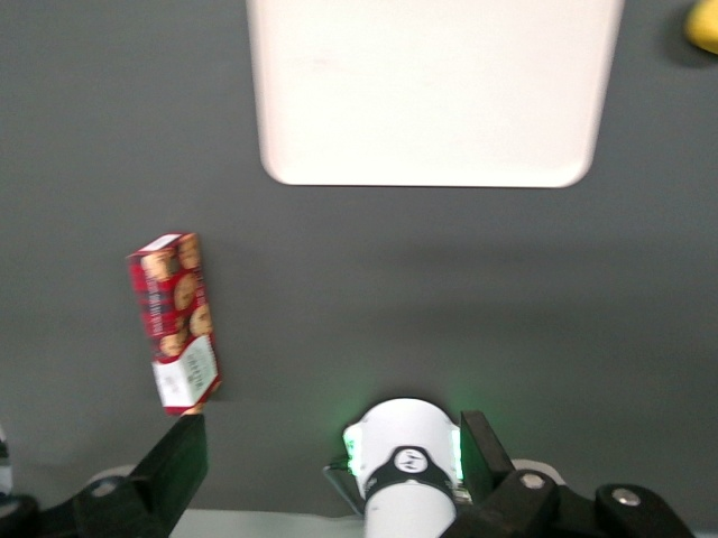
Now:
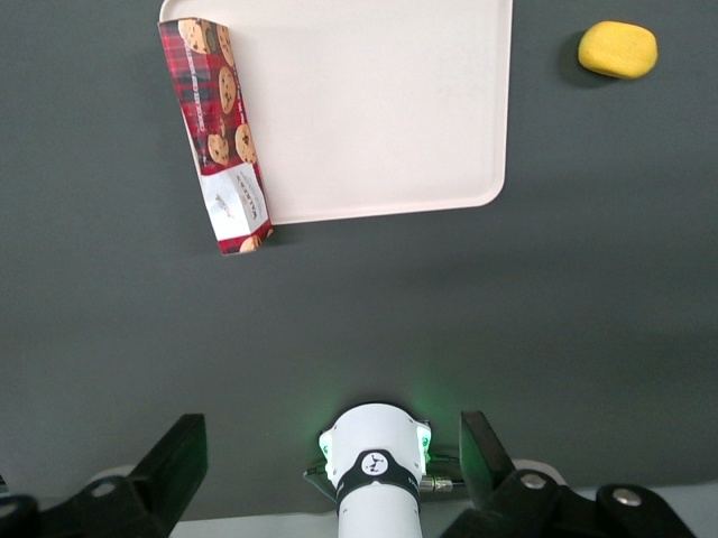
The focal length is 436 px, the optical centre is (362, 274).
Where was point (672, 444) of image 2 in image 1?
out of view
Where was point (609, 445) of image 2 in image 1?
[653, 465]
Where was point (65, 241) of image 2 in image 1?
[95, 186]
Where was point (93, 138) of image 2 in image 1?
[138, 76]
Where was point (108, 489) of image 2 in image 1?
on the gripper
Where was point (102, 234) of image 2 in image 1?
[134, 181]
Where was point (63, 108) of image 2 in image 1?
[111, 41]
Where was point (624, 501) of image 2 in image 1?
on the gripper
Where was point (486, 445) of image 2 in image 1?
on the gripper
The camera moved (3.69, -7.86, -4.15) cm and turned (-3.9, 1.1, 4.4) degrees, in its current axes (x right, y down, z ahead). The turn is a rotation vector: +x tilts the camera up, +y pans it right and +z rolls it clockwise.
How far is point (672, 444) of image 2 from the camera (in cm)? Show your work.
Match in image 1: out of view, so can't triangulate
Depth ≈ 75.1 cm
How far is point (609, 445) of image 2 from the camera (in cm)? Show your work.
Match in image 1: (653, 465)
Lens distortion: small
Corrected for the turn = (653, 465) rotated by (3.9, -1.1, -4.4) degrees = (646, 407)
Disparity in y = 407 − 445 = -38 px
Pixels from centre = 407 − 274 = 133 px
Depth = (focal length × move down − pixels from centre × move ahead) ÷ disparity = (436 × (-7.86) − 133 × (-4.15)) ÷ (-38) = (-3426.96 − (-551.95)) ÷ (-38) = -2875.01 ÷ (-38) = 75.7 cm
